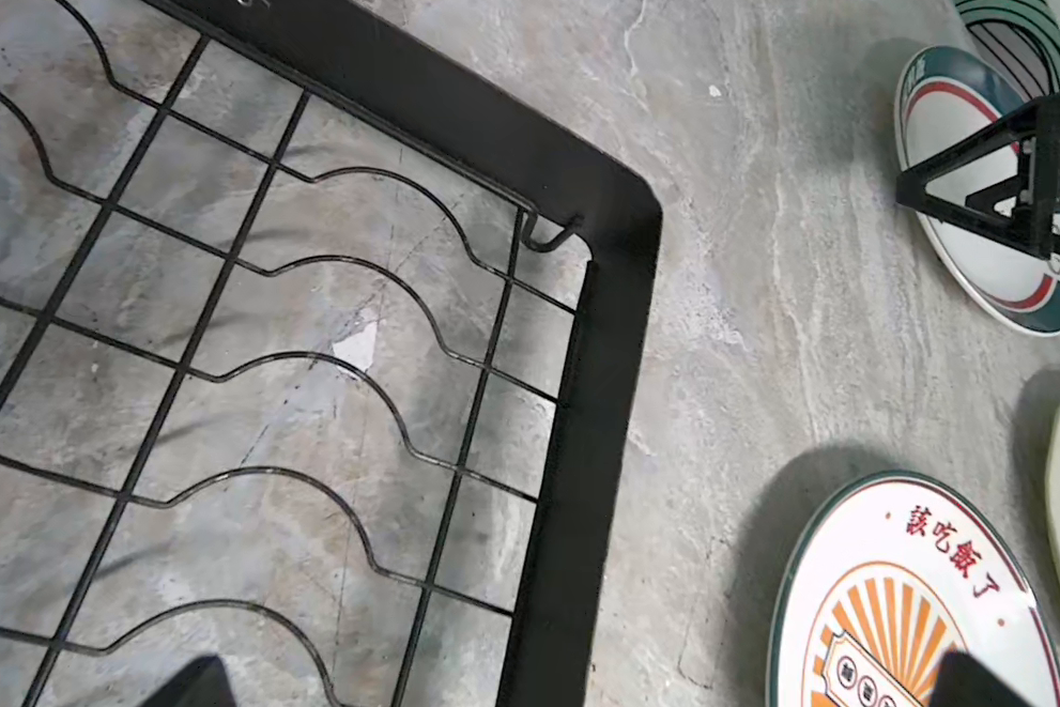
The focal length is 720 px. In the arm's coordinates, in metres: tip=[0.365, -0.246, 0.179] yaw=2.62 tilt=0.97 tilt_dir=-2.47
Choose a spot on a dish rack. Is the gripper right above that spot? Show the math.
Dish rack: pixel (21, 202)
Going straight down, the gripper lands at: (338, 631)
Gap right in the image ≈ -0.107 m
Gap up in the image ≈ 0.110 m
Image right, in the arm's axes = (cos(yaw), sin(yaw)) = (cos(2.62), sin(2.62)) = (-0.867, 0.498)
Image up, in the arm's axes = (-sin(yaw), cos(yaw)) = (-0.498, -0.867)
Move = gap right · image right + gap up · image up = -0.107 · (-0.867, 0.498) + 0.110 · (-0.498, -0.867) = (0.038, -0.149) m
Goal = tip + move = (0.365, -0.246) + (0.038, -0.149) = (0.403, -0.395) m
Distance to move = √(0.038² + (-0.149)²) = 0.154 m
Lined up (within 0.02 m)? 0.154 ≥ 0.02, so no
